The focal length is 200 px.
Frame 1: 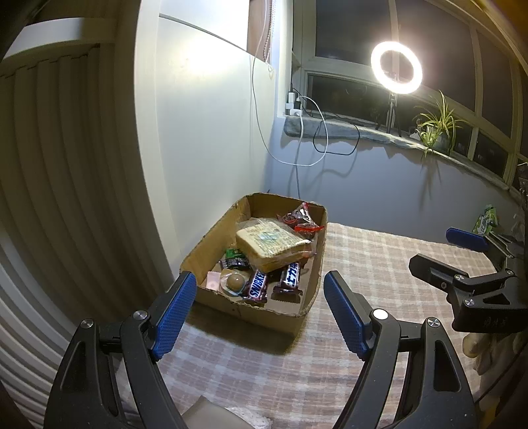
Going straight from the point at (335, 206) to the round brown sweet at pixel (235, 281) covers 0.692 metres.
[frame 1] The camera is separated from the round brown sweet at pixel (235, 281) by 0.281 metres.
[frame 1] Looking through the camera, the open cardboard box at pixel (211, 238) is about 0.311 metres away.
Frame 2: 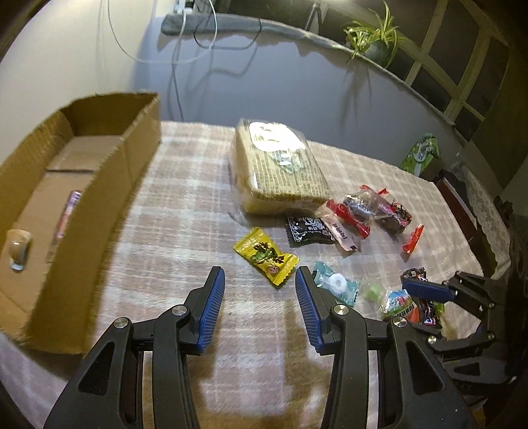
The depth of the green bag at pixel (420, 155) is 0.674 metres.
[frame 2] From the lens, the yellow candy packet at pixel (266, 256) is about 0.155 metres away.
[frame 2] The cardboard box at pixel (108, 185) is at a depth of 0.115 metres.
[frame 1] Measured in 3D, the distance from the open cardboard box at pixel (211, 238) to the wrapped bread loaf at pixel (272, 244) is 0.095 metres.
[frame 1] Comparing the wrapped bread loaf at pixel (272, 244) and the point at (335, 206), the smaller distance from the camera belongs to the wrapped bread loaf at pixel (272, 244).
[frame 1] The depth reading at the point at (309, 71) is 1.140 metres.
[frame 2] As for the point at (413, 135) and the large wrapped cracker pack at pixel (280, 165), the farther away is the point at (413, 135).
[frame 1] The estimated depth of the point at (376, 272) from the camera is 0.320 metres.
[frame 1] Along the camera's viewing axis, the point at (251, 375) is 0.180 metres out.
